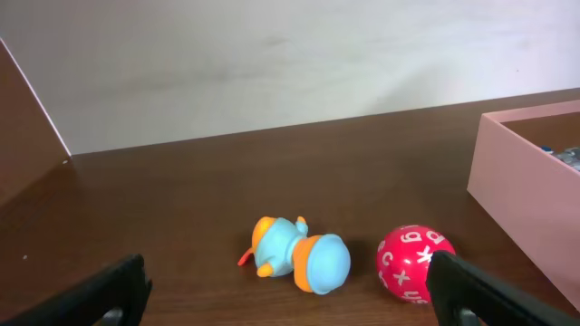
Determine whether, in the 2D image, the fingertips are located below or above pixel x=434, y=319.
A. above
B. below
A
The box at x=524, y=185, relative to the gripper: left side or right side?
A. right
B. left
A
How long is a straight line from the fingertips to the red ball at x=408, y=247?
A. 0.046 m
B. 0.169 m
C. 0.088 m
B
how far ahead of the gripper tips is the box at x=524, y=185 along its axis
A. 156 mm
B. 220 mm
A
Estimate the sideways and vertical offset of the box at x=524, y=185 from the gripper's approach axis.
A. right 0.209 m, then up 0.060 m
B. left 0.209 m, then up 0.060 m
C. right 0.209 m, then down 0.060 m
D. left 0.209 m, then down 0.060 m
C
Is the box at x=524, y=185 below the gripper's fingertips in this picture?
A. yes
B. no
B
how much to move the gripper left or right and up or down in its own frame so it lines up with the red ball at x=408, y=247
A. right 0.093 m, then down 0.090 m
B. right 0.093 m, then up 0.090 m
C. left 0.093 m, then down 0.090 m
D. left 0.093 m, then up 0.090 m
A
